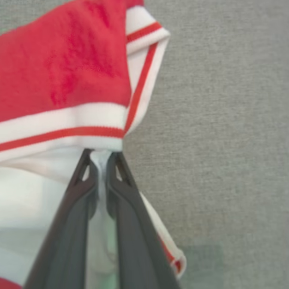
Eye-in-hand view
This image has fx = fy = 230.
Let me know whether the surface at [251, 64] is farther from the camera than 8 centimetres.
Yep.
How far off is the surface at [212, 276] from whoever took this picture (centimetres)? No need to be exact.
The depth is 15 centimetres.
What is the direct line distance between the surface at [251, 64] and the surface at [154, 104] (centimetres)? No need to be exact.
Somewhere around 8 centimetres.
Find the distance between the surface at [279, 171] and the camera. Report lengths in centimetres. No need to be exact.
Close to 17 centimetres.
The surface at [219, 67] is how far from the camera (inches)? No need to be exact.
About 7 inches from the camera.
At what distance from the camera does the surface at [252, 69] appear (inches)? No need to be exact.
I'd estimate 7 inches.
